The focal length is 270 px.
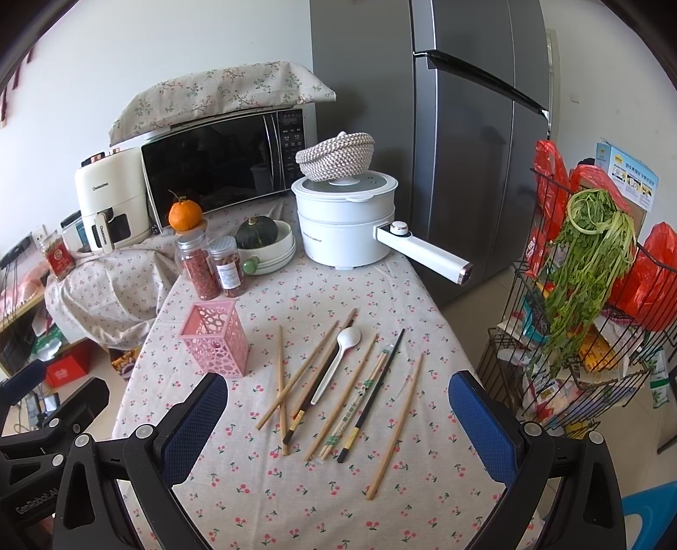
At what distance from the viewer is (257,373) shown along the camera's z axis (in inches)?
14.67

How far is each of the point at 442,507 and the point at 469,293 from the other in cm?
88.1

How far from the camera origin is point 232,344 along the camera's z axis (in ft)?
1.123

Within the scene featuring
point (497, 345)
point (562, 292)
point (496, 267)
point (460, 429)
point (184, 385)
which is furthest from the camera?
point (496, 267)

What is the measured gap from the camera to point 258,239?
56.3 cm

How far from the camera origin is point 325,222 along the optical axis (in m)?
0.524

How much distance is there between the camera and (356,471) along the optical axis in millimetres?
244

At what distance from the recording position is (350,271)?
589 millimetres

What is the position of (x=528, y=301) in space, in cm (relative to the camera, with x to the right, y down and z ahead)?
(34.3, 4.0, 38.9)

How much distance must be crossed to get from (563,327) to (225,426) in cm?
45.1

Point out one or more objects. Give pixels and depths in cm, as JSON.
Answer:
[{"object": "pink perforated utensil holder", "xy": [216, 343], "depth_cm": 32.0}, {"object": "white spoon", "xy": [338, 361], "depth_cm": 38.3}]

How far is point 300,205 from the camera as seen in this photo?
0.547 meters

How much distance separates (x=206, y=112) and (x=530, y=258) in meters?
0.761

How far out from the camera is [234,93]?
507mm

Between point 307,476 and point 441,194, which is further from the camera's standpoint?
point 441,194

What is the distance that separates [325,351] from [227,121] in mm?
595

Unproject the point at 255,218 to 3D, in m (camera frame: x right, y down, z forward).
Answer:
(-0.192, -0.135, 0.589)

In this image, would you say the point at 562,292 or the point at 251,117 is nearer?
the point at 562,292
